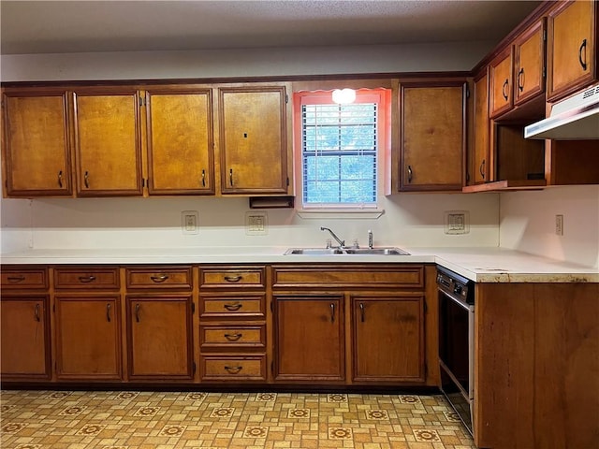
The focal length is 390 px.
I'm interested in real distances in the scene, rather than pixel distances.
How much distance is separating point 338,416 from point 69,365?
5.78 ft

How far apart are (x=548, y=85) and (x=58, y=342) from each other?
313 cm

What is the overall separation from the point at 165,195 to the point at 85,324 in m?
0.99

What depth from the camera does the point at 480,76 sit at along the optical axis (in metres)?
2.48

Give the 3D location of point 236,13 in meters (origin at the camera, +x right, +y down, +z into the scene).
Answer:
(-0.39, -1.30, 2.39)

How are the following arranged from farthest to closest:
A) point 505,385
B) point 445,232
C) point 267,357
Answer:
point 445,232, point 267,357, point 505,385

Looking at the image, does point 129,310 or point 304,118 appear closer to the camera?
point 129,310

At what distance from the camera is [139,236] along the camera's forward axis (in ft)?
10.0

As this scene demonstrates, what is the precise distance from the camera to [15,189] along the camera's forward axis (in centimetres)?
276

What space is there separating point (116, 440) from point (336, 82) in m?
2.48

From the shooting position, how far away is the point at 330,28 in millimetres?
2613

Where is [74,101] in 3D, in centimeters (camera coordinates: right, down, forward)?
(-156, -85, 270)

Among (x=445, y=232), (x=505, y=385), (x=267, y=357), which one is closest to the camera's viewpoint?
(x=505, y=385)

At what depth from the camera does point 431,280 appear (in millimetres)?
2408

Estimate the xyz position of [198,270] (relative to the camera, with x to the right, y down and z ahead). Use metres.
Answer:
(-0.64, 0.30, 2.48)

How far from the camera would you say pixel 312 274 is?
96.4 inches

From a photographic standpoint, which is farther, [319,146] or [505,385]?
[319,146]

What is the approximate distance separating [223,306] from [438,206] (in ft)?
5.73

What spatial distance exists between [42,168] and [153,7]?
1367 millimetres

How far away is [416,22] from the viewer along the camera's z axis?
2.55 meters

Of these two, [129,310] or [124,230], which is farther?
[124,230]

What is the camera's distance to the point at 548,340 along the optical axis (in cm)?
181

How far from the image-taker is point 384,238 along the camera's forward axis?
2.99m
